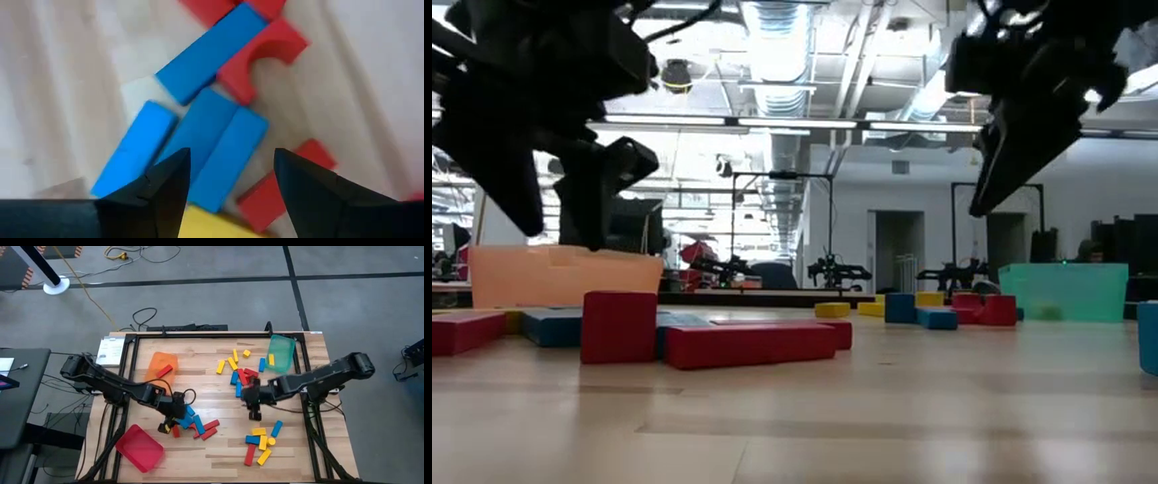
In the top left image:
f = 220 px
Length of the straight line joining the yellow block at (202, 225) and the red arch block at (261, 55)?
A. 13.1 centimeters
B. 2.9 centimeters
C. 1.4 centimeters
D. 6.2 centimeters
A
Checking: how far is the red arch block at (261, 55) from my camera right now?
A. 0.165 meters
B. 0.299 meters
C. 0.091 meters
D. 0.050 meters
A
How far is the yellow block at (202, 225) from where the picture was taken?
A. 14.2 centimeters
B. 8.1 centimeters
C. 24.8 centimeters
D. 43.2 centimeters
A
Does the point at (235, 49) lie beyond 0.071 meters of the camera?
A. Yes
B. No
A
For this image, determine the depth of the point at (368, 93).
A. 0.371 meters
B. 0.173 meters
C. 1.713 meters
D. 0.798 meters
B
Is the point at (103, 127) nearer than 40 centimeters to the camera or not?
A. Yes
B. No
A
